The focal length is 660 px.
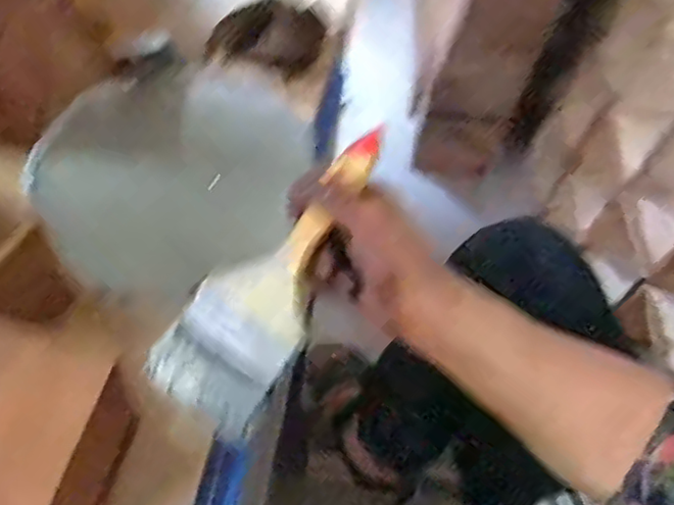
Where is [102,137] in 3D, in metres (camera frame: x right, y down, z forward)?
(-0.290, -0.142, 0.793)

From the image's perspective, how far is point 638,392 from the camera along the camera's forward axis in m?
0.400

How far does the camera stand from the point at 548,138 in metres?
0.922

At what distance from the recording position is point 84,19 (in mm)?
765

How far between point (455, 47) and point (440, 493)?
26.33 inches

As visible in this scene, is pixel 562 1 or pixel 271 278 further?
pixel 562 1

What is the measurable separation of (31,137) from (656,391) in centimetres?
72.6

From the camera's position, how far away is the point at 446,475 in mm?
480

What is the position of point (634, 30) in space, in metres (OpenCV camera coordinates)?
(0.330, -0.248, 0.779)

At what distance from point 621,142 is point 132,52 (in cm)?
60.7

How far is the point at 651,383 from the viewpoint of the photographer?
0.410 metres

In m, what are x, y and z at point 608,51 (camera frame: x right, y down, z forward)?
(0.315, -0.235, 0.814)

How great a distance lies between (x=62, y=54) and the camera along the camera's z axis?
77.4 cm

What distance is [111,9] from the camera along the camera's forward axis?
0.767m

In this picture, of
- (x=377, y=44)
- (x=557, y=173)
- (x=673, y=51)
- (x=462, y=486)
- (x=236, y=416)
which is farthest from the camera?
(x=377, y=44)

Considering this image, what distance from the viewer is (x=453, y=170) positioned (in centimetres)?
103.5

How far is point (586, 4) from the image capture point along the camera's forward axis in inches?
33.27

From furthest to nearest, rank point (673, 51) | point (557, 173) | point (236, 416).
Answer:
point (557, 173) → point (673, 51) → point (236, 416)

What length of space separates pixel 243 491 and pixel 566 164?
2.100 ft

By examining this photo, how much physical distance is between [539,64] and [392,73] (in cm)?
65.2

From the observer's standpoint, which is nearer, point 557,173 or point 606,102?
point 606,102

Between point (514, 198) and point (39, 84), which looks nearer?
point (39, 84)

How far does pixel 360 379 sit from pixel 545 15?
1.963ft
